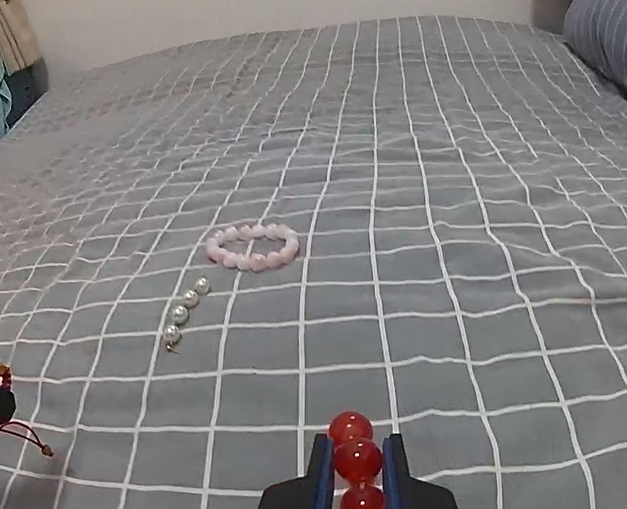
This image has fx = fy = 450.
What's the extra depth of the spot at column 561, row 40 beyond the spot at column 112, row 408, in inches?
26.3 inches.
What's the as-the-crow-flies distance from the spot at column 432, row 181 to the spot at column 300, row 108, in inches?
13.3 inches.
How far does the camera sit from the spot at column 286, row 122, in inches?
25.6 inches.
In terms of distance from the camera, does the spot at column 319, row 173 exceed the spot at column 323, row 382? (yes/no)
Yes.
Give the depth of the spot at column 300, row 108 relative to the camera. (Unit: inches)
27.5 inches.
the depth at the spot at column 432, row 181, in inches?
17.3 inches.
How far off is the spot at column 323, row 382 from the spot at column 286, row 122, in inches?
19.3 inches.
